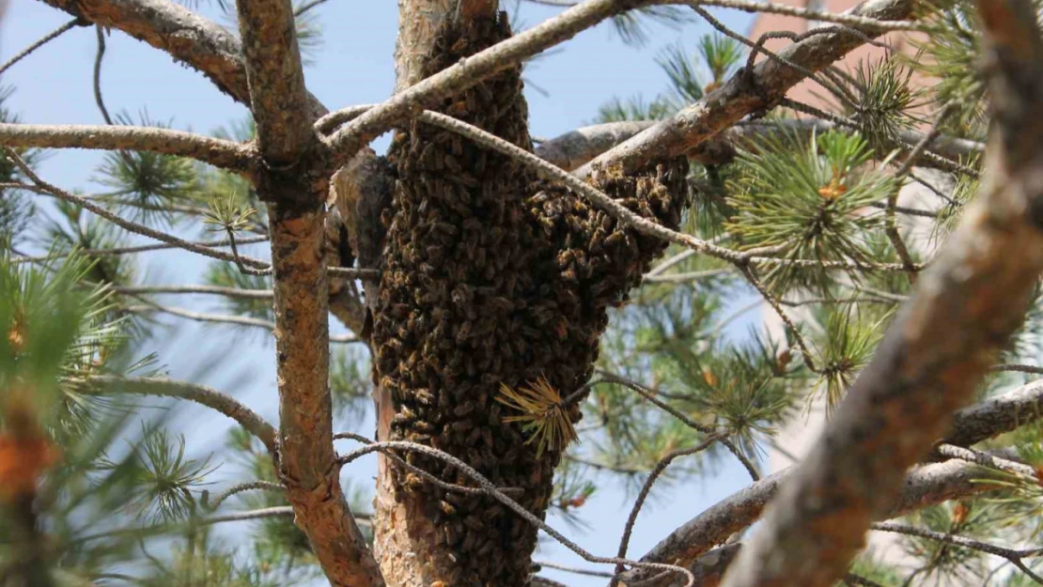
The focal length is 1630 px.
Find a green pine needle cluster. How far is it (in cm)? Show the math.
Pixel: (808, 206)
Endpoints: (765, 281), (854, 134)
Size in the image = sqrt((854 - 765)^2 + (281 - 134)^2) = 172 px
True size: about 11.5 cm
Distance from the camera = focal length * true size / size in the image = 1630 * 11.5 / 172 = 109.0 cm
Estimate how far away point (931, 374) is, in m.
0.812
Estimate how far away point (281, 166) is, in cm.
114.4
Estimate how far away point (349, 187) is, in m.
1.521
